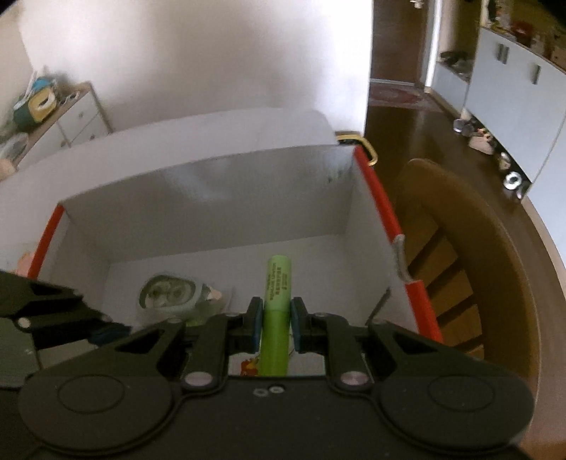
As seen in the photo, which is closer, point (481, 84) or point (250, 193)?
point (250, 193)

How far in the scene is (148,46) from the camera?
0.717 meters

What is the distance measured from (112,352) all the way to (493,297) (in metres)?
0.309

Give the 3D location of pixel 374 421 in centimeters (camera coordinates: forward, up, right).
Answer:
(4.2, -3.6, 1.9)

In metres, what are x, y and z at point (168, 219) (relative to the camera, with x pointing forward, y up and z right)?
(0.228, 0.023, -0.103)

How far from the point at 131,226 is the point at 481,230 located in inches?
14.36

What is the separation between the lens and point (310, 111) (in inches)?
16.02

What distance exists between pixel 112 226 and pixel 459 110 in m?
2.424

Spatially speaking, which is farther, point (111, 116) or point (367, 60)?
point (111, 116)

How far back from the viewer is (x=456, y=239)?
0.859 feet

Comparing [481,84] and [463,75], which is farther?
[463,75]

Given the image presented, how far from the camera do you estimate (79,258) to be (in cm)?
20.2

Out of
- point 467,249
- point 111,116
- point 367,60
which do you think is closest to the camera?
point 467,249

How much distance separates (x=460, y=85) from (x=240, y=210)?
228.4 centimetres

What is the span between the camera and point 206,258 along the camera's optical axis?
0.860 ft

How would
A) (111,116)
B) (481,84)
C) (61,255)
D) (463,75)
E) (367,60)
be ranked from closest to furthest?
(61,255), (367,60), (111,116), (481,84), (463,75)

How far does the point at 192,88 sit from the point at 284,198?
0.964 m

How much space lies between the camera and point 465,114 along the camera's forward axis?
153.6cm

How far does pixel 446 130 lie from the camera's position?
1.609 m

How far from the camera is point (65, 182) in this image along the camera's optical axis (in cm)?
38.3

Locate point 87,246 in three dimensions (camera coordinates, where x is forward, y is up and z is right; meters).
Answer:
(0.217, -0.002, -0.196)

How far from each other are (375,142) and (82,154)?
1566 mm

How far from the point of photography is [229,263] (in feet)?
0.849
